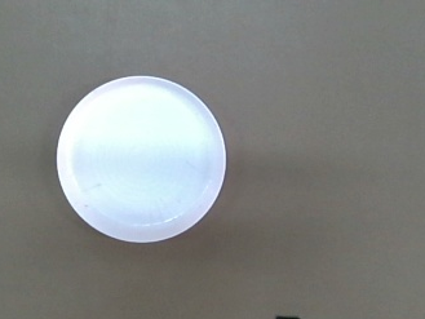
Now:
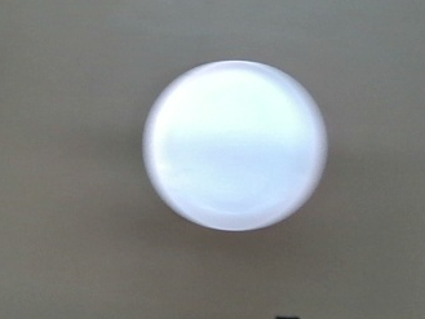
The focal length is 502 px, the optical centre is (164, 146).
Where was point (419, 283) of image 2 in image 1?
[326, 280]
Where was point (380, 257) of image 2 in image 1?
[289, 258]
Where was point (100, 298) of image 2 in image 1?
out of view
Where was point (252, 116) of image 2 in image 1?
[159, 129]
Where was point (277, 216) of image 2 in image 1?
[188, 225]
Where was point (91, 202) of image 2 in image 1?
[4, 223]
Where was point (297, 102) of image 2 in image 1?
[201, 114]
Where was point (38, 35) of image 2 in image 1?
out of view
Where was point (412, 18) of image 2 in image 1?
[303, 31]
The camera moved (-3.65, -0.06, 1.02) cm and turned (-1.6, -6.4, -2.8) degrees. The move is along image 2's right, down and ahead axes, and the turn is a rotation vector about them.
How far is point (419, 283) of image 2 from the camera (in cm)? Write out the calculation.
Same point in image 1: (326, 280)
Lens distortion: small
Without the rotation = (326, 280) rotated by (1.6, 6.4, 2.8) degrees = (382, 280)
Disparity in x = 382 - 419 = -37 px
Pixels from centre = 382 - 164 = 218 px
Depth = (focal length × move right - pixels from centre × move ahead) / disparity = (502 × (-3.65) - 218 × 1.02) / (-37) = (-1832.3 - 222.36) / (-37) = -2054.66 / (-37) = 55.5 cm
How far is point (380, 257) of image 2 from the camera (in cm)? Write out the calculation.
Same point in image 1: (289, 258)
Lens distortion: small
Without the rotation = (289, 258) rotated by (1.6, 6.4, 2.8) degrees = (344, 254)
Disparity in x = 344 - 380 = -36 px
Pixels from centre = 344 - 164 = 180 px
Depth = (focal length × move right - pixels from centre × move ahead) / disparity = (502 × (-3.65) - 180 × 1.02) / (-36) = (-1832.3 - 183.6) / (-36) = -2015.9 / (-36) = 56.0 cm
